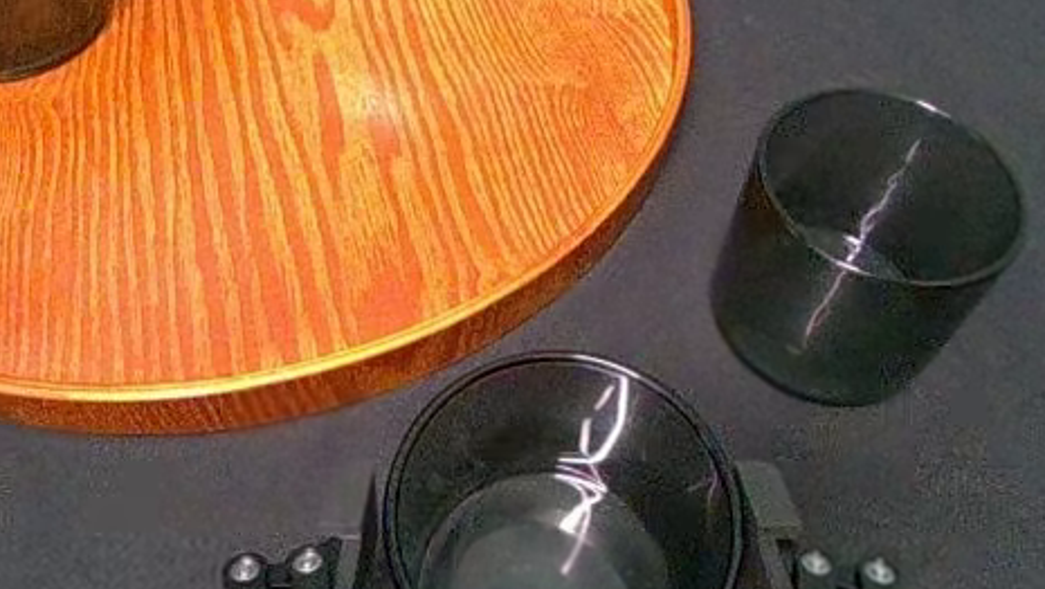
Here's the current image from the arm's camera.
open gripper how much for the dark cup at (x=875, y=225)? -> Approx. 6.1 cm
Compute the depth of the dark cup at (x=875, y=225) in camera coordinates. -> Approx. 26.4 cm
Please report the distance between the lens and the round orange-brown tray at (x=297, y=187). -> Approx. 27.7 cm
